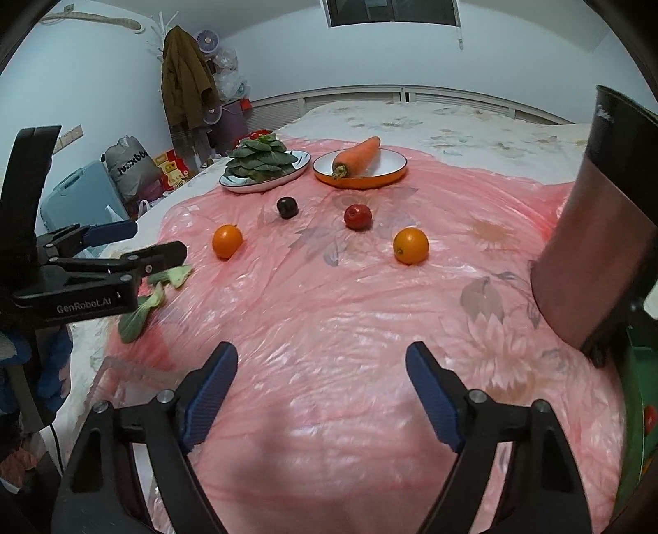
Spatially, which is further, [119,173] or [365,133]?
[119,173]

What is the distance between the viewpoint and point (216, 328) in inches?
8.62

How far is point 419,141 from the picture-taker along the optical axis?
535 millimetres

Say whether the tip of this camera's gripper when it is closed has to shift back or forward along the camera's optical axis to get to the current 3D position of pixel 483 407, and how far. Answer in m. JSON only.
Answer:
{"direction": "back", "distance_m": 0.066}

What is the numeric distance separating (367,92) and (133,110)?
65.86 inches

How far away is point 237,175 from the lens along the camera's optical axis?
43.1 centimetres

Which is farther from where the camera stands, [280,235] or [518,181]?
[518,181]

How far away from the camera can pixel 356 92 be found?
1.508 meters

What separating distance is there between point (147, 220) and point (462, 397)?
0.623 meters

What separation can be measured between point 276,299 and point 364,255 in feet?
0.336

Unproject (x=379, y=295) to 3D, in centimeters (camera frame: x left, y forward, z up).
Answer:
(-5.1, 22.1, -1.8)

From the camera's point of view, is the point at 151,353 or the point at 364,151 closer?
the point at 151,353

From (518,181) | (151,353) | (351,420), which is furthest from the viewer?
(518,181)

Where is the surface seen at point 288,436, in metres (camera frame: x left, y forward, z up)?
(0.022, 0.141, -0.105)

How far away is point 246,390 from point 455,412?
15.1cm

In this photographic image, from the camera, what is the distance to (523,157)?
17.84 inches

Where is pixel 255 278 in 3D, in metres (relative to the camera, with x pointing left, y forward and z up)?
(0.069, 0.259, -0.003)

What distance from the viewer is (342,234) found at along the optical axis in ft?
0.973

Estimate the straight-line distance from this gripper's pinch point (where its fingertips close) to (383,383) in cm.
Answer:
6.4

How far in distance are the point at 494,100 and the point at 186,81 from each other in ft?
6.862

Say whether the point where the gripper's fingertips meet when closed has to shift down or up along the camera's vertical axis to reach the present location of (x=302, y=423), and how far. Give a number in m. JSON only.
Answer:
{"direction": "down", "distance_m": 0.061}

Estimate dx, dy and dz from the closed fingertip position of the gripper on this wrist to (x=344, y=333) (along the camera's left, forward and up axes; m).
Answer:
(-0.016, 0.068, -0.009)

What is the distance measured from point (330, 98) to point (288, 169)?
1650 mm

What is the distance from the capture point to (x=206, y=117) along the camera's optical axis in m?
1.465

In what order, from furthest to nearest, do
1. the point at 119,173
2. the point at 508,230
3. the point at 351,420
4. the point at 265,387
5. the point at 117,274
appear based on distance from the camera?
1. the point at 119,173
2. the point at 508,230
3. the point at 265,387
4. the point at 351,420
5. the point at 117,274

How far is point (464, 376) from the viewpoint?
151 mm

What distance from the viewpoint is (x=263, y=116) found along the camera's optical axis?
1.846 meters
